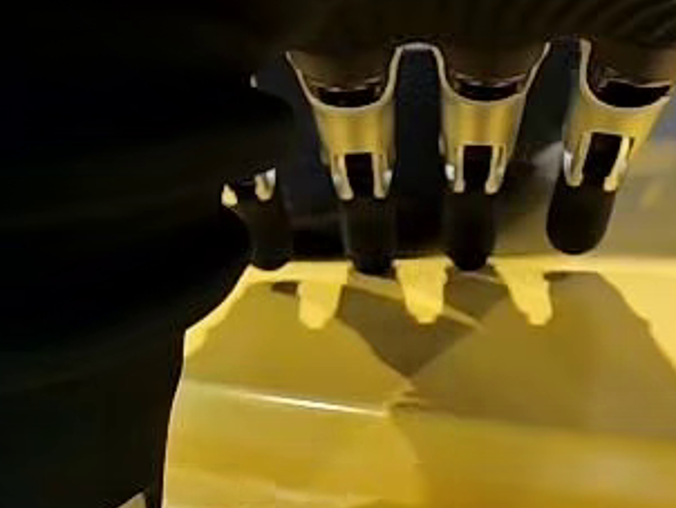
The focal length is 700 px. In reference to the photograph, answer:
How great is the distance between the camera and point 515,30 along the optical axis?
86 mm

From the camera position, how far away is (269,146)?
0.213 feet

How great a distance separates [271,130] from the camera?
0.064 m

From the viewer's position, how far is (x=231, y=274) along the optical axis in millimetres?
68

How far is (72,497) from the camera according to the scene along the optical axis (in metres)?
0.070

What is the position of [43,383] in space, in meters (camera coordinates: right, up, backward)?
(-0.024, -0.011, -0.061)

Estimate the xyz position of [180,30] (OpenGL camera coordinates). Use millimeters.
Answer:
(-11, 15, -54)

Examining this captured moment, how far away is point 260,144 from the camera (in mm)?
64

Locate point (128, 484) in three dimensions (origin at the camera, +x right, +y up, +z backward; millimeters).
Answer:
(-22, -24, -74)

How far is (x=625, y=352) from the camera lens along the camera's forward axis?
0.118m

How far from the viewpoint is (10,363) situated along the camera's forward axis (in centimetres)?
5.7

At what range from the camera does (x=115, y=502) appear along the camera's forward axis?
7.4 cm
